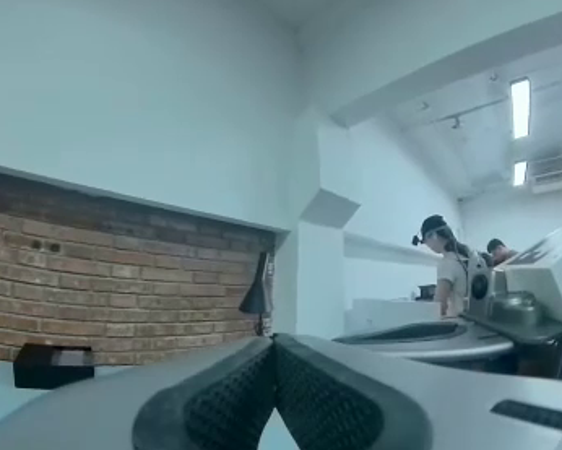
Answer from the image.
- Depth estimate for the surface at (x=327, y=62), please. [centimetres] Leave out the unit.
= 143.9
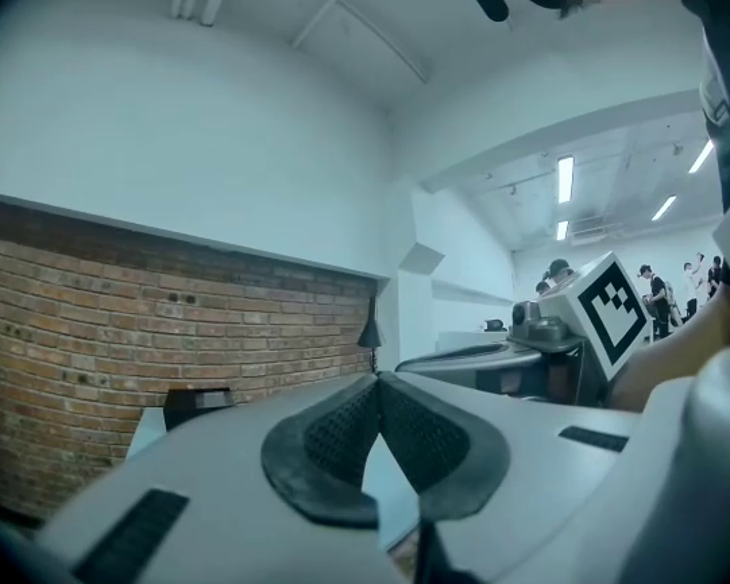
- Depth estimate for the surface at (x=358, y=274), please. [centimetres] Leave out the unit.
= 121.2
